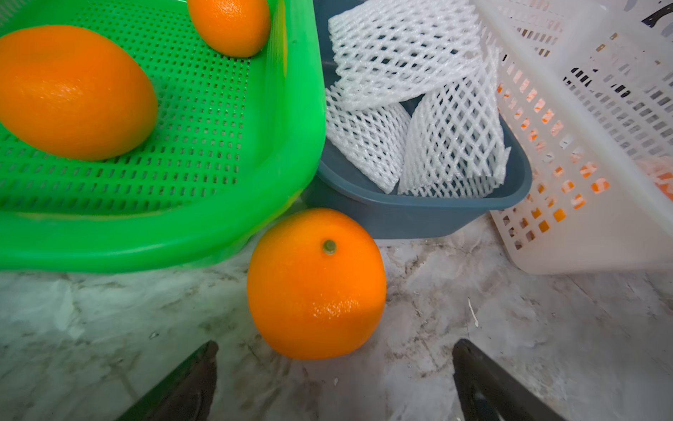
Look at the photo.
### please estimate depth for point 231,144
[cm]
Depth: 20 centimeters.

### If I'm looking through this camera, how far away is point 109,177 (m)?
Approximately 0.16 meters.

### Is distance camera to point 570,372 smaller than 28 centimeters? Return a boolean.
True

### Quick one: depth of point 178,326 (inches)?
The camera is 5 inches from point 178,326.

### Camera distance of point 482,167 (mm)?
Approximately 149 millimeters.

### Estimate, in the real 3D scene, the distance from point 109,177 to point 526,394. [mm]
My estimate is 233 millimeters.

